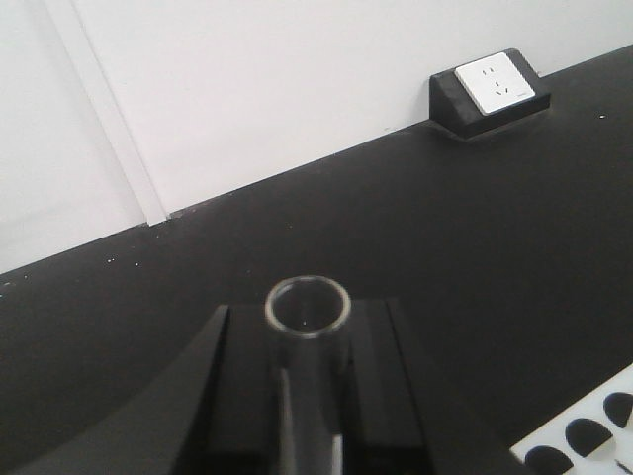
At what distance from the camera does the spot at <59, 174> appear? A rough figure will do. Spell it out. -> fifty-nine centimetres
How much distance separates the camera from the spot at <519, 160>? A rough figure will do. Spell it out. -> sixty-three centimetres
Between the spot at <488, 158> and the spot at <392, 130>, what's the distance? A rough figure will do. Spell it out. -> sixteen centimetres
Need depth of the spot at <602, 148> from the camera. A rough figure will do. Spell it out. -> sixty-two centimetres
Please tell me the depth of the spot at <488, 158> as seen from the camera. A rough figure will do. Spell it out. -> sixty-five centimetres
Is the distance from the camera to the spot at <392, 130> greater than the distance to the spot at <374, 271>? (yes/no) -> yes
